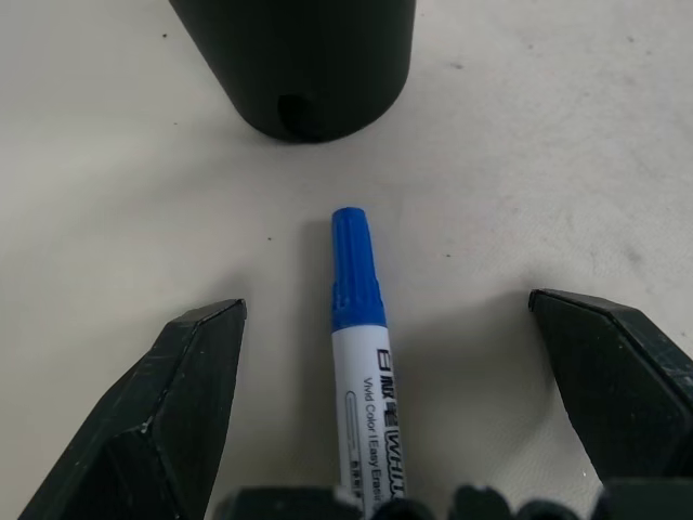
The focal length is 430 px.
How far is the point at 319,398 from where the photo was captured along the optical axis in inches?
3.93

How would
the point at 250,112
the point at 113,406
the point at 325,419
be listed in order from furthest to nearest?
the point at 250,112 > the point at 325,419 > the point at 113,406

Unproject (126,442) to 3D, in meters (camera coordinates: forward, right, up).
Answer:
(0.057, -0.030, -0.025)

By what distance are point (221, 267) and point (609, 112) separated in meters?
0.118

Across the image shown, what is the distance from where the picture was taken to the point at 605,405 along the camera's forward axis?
74mm

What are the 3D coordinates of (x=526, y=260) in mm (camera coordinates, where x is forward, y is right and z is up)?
(107, 45, 1)

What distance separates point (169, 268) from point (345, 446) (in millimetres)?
68

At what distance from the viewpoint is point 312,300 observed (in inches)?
4.28

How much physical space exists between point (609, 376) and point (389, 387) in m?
0.040

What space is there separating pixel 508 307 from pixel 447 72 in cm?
7.6

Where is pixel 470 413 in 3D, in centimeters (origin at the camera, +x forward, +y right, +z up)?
(9.4, 2.7, -3.3)

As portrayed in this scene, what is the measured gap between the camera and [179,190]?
12.5 centimetres

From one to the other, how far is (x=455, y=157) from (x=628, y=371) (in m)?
0.072

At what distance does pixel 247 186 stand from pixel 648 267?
0.108 metres

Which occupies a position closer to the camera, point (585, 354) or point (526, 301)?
point (585, 354)

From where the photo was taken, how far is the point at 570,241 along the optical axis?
0.355ft

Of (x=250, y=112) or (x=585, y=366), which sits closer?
(x=585, y=366)

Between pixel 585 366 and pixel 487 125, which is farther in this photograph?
pixel 487 125

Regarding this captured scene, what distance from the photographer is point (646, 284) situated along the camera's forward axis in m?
0.103

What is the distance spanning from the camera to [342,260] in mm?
100

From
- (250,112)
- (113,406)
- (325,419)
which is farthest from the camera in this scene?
(250,112)

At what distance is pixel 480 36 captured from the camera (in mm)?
135

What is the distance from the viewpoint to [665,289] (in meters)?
0.102
